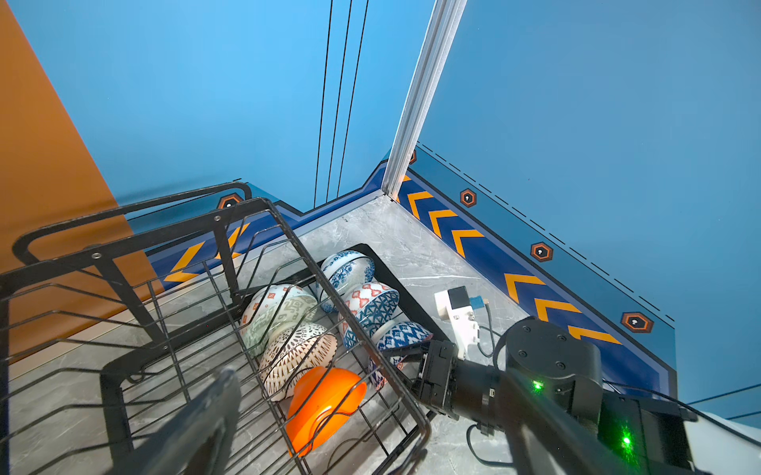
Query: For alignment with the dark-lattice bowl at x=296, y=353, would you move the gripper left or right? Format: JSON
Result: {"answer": "left"}
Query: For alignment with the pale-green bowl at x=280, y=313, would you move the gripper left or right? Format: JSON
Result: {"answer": "left"}
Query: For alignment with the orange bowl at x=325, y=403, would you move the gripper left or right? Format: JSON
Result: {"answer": "left"}
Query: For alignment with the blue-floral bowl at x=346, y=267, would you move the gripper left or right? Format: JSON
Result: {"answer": "left"}
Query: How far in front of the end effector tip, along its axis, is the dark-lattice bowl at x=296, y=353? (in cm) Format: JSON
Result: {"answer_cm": 19}
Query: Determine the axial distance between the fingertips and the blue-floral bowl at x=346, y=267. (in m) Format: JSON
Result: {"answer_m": 0.32}
